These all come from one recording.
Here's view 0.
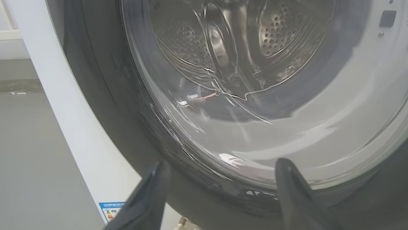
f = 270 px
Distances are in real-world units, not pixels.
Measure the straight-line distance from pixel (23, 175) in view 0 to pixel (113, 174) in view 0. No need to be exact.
46 centimeters
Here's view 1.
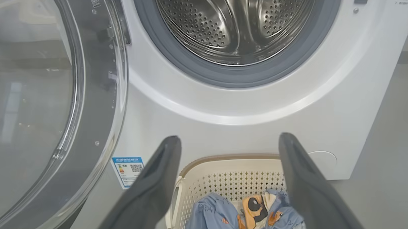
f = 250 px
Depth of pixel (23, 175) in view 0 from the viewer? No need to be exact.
78 centimeters
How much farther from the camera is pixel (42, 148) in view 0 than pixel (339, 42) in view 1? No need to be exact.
47 centimeters
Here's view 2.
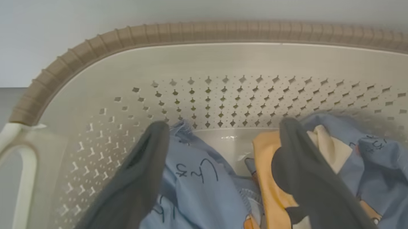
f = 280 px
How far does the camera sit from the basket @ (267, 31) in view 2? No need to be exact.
16 centimeters
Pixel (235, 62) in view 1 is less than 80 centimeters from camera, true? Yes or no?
Yes
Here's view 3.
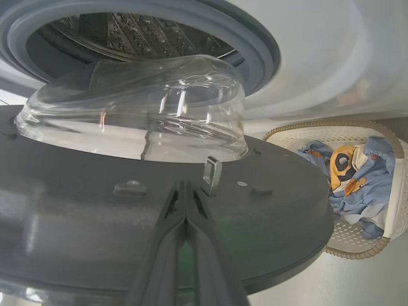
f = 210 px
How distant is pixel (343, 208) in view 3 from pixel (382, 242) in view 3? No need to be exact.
9 centimeters
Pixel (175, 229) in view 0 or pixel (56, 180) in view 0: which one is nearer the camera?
Pixel (175, 229) in view 0
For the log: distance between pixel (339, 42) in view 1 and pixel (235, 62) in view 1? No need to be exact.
19 centimeters
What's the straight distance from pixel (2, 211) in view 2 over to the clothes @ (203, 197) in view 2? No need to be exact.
19 centimeters
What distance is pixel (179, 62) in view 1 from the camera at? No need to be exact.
44 centimeters
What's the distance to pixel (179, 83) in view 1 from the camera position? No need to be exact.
47 centimeters
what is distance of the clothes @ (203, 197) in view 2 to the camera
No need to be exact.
19 centimeters
